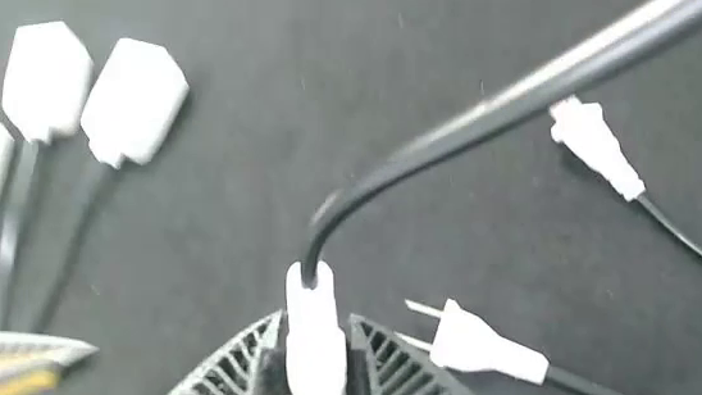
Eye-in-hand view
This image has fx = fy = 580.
Along the viewing direction, how far away is the white plug at (140, 90) (cm)? Use a full sentence. In camera coordinates, the white plug at (140, 90) has a depth of 27.4 centimeters.
Measure the white plug at (140, 90) to the white socket block at (49, 72), straight line. Answer in cm. Use a full sentence. The 3D distance between the white plug at (140, 90) and the white socket block at (49, 72) comes to 5.7 centimeters.
Longest visible extent of the white plug at (140, 90) (cm)? Use a full sentence. Lengthwise, the white plug at (140, 90) comes in at around 6.2 centimeters.
